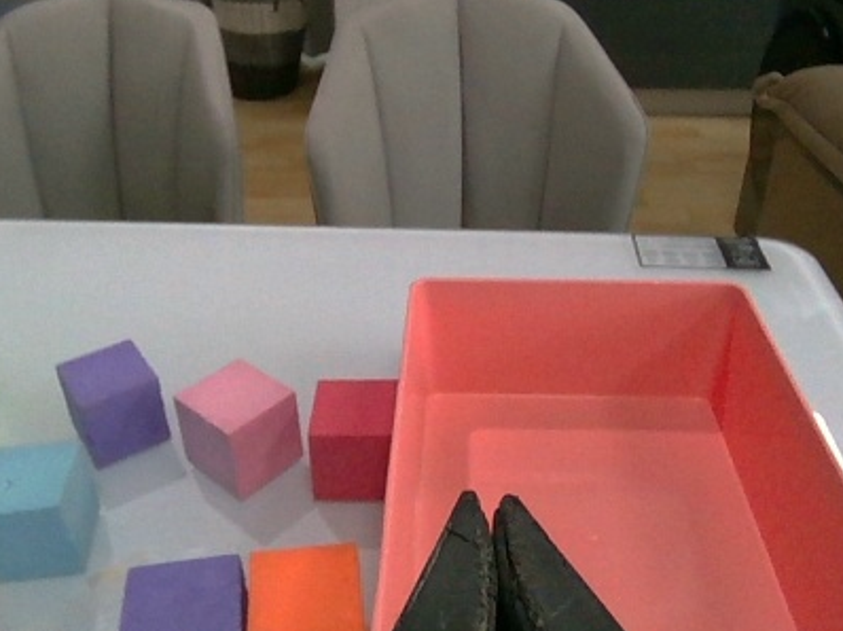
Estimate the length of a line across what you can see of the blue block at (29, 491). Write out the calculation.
Real size ≈ 8.2 cm
Opposite edges: (24, 445), (39, 576)
Size in pixels = √((39 - 24)² + (576 - 445)²) = 132 px
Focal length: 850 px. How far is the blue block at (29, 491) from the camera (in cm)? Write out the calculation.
Distance = focal length × real size / size in pixels = 850 × 8.2 / 132 = 52.8 cm
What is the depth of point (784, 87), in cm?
164.1
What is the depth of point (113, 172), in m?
1.25
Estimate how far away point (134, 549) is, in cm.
54.8
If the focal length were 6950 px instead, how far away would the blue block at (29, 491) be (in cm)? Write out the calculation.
Distance = focal length × real size / size in pixels = 6950 × 8.2 / 132 = 431.7 cm
